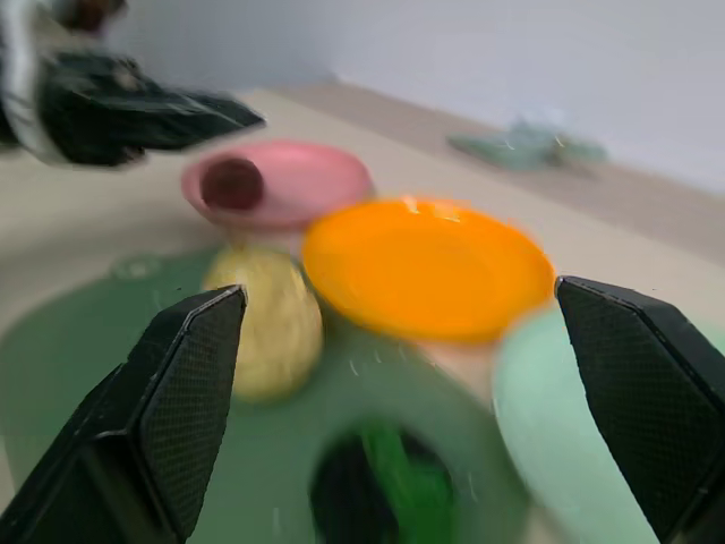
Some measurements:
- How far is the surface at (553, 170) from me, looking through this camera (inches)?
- Roughly 22.7 in from the viewpoint.
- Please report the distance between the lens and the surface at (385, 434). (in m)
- Roughly 0.184 m.
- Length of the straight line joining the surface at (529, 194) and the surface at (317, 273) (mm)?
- Just about 295 mm.
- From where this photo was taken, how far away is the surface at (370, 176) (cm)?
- I'd estimate 53.2 cm.
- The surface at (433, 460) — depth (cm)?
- I'd say 18.3 cm.
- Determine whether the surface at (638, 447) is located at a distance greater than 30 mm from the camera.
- yes
